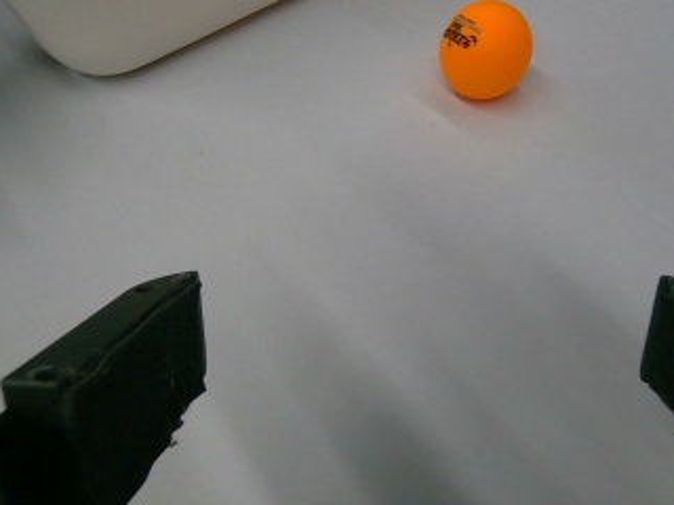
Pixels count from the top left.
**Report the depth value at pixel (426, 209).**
approx. 179 mm

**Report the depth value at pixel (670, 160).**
approx. 174 mm

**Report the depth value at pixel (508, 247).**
approx. 165 mm

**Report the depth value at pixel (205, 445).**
approx. 144 mm

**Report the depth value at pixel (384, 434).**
approx. 137 mm

